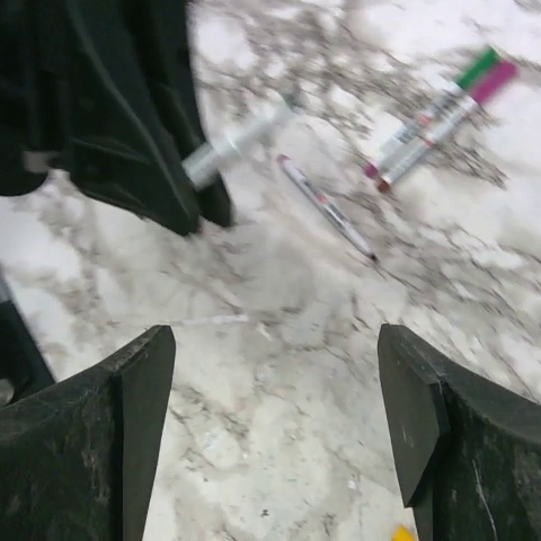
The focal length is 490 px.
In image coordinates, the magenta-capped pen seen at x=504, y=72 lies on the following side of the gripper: right.
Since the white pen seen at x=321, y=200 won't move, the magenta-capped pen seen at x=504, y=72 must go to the left in the image to meet it.
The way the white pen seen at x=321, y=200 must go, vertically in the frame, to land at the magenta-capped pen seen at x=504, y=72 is up.
